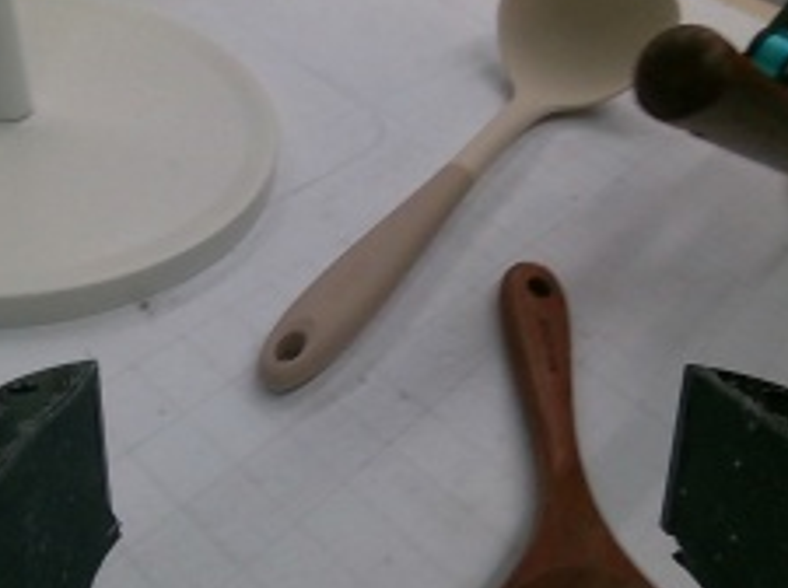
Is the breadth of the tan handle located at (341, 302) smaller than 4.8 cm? yes
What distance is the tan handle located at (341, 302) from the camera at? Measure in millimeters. ~243 mm
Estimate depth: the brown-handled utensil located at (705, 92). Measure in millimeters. ~174 mm
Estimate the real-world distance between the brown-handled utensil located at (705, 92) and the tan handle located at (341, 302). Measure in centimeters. ~11.4 cm
